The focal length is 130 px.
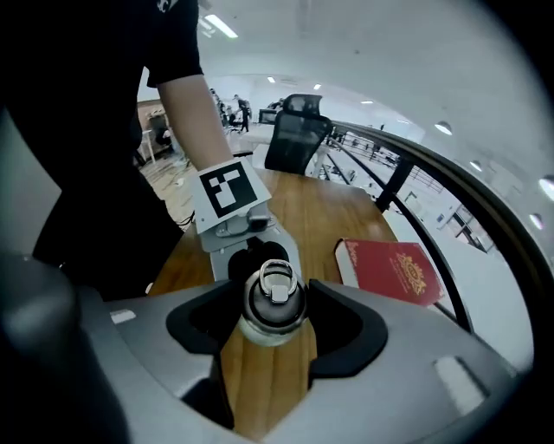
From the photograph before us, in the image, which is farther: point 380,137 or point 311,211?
point 380,137

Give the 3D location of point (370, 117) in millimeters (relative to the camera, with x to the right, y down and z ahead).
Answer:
(3179, -3414, 3219)

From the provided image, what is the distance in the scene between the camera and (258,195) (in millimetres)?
152

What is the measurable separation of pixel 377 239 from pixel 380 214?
155 mm

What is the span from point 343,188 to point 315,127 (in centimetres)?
56.9

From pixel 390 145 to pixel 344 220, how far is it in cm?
47.3

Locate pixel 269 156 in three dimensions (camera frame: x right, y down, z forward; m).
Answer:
(-0.065, -0.508, 1.023)

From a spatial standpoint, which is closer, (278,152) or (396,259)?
(396,259)

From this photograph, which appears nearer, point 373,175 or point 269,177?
point 269,177

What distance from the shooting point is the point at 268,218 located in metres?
0.153

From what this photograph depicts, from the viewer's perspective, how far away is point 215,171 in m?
0.132

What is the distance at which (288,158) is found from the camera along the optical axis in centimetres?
95.1

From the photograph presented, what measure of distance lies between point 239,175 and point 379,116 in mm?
5727

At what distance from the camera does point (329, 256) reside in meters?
0.268

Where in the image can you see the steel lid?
(272, 303)

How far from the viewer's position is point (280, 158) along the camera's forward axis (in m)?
0.983

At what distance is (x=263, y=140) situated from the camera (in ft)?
3.321

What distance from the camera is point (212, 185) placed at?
130 millimetres
